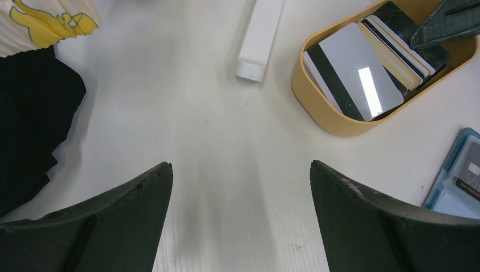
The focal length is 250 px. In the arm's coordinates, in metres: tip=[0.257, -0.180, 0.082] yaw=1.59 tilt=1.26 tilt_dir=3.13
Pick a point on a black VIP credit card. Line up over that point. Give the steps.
Black VIP credit card: at (467, 182)
Going straight down, the gripper lands at: (235, 188)
Error right in the picture ≈ 0.214 m
Error up in the picture ≈ 0.004 m
Picture right, in the arm's axes = (cos(yaw), sin(yaw)) = (cos(1.59), sin(1.59)) = (-0.019, 1.000)
Picture up, in the arm's axes = (-sin(yaw), cos(yaw)) = (-1.000, -0.019)
Move = error right × picture right + error up × picture up = 0.214 × (-0.019, 1.000) + 0.004 × (-1.000, -0.019) = (-0.008, 0.214) m
Target = tip + move = (0.257, -0.180) + (-0.008, 0.214) = (0.249, 0.034) m
Length of the move = √((-0.008)² + 0.214²) = 0.214 m
Lined up already (within 0.02 m)? 0.214 ≥ 0.02, so no
